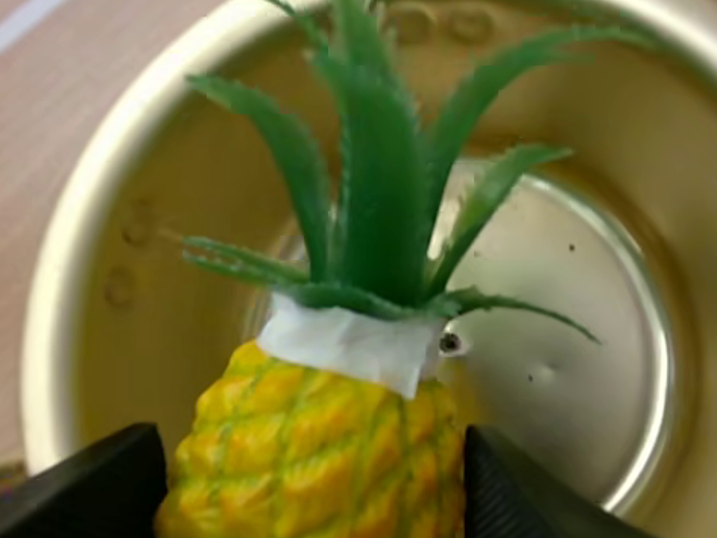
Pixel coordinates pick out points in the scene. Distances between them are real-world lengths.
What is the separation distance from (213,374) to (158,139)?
2.77 inches

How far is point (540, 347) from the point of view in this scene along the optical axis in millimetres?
167

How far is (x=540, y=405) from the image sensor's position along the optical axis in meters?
0.164

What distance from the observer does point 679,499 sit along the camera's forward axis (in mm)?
140

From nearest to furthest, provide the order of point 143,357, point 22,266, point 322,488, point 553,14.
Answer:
point 322,488 → point 553,14 → point 143,357 → point 22,266

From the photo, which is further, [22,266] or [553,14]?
[22,266]

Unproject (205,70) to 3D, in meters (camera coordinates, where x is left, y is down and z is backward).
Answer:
(0.034, -0.045, -0.135)

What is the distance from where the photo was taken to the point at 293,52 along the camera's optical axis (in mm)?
136

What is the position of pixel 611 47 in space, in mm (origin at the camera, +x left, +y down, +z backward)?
(-52, -46, -121)

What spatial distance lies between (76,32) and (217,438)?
0.218 meters

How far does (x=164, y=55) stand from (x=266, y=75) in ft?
0.077

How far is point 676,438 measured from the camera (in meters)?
0.148

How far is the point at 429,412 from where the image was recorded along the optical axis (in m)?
0.102

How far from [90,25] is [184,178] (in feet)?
0.462

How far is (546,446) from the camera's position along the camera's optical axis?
0.161 meters

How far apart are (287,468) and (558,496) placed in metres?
0.040

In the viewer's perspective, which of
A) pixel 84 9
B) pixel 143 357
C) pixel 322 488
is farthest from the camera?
pixel 84 9

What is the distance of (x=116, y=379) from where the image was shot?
5.67 inches

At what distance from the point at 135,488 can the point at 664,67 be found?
12.7 cm

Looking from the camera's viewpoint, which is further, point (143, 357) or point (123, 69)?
point (123, 69)

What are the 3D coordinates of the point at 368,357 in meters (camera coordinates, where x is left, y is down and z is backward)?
(-0.002, 0.015, -0.099)

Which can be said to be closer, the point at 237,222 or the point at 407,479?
the point at 407,479

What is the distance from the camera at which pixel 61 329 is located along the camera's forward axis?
130mm
